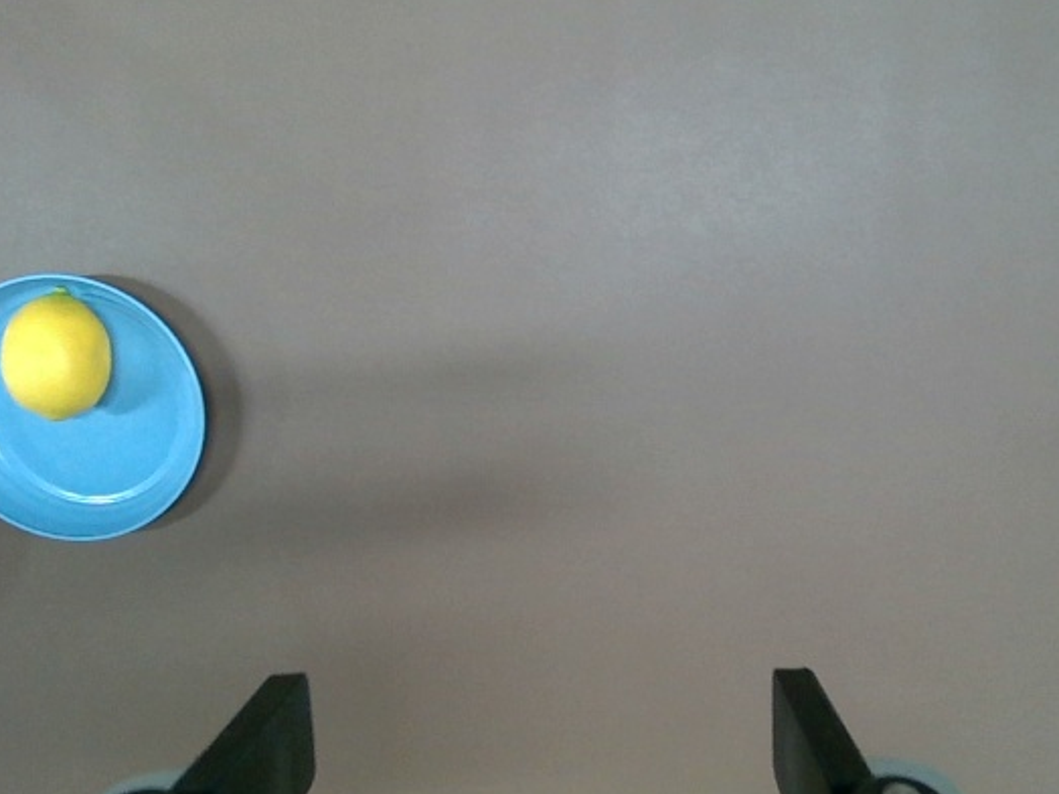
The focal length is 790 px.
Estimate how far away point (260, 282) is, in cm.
57.5
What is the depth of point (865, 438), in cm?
60.3
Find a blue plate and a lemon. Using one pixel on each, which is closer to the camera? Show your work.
Blue plate: at (128, 479), depth ≈ 58.6 cm
Lemon: at (55, 353), depth ≈ 52.3 cm
Comparison: 52.3 < 58.6
Closer to the camera: lemon
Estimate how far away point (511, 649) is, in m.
0.63
